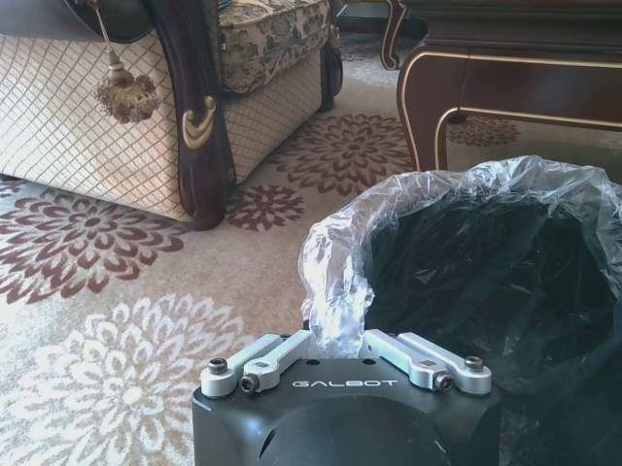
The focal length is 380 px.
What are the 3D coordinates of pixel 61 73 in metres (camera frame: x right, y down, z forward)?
(-0.529, -0.350, 0.797)

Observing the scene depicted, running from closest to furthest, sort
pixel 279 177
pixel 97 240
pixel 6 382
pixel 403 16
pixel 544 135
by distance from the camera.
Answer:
1. pixel 6 382
2. pixel 97 240
3. pixel 279 177
4. pixel 544 135
5. pixel 403 16

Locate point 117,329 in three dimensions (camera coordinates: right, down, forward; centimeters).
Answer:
(-37.6, 17.4, 73.0)

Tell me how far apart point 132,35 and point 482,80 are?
59.7 centimetres

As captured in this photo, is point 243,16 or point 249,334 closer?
point 249,334

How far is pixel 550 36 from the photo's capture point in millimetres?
583

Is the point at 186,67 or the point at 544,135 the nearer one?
the point at 186,67

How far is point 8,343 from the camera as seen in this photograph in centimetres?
71.1

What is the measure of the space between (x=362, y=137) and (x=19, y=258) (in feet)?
3.440

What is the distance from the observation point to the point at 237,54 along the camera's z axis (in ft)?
2.751

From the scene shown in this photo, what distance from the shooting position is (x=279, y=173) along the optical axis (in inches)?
46.03

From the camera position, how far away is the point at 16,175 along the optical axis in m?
1.058

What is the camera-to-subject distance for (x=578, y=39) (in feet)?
1.874

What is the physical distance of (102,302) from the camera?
2.568ft

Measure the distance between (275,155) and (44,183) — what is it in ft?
2.153

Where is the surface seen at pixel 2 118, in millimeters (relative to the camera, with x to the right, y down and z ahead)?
(-759, -295, 925)

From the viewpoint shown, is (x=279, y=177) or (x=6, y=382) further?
(x=279, y=177)

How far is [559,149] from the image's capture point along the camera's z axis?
1.210 metres

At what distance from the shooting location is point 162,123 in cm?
76.8

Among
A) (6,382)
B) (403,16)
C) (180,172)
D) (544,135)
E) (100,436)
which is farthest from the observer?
(403,16)

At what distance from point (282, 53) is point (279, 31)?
5.3 cm

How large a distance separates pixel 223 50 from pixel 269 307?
21.93 inches

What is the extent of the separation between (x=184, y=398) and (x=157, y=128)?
20.48 inches
